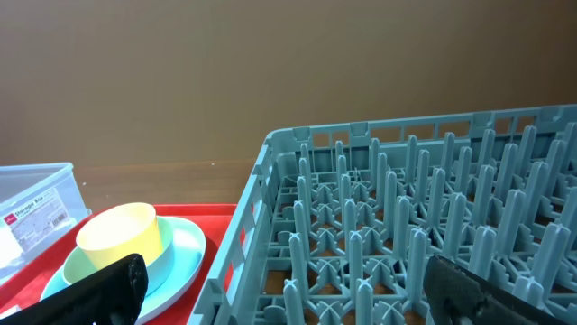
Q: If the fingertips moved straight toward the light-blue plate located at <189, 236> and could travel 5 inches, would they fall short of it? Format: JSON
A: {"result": true}
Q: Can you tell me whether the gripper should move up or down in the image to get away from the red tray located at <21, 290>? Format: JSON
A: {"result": "up"}
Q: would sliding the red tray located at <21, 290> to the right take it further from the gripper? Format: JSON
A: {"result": false}
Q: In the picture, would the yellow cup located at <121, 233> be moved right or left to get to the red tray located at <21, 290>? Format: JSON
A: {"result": "left"}
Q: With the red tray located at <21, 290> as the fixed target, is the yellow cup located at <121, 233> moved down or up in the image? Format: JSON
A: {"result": "down"}
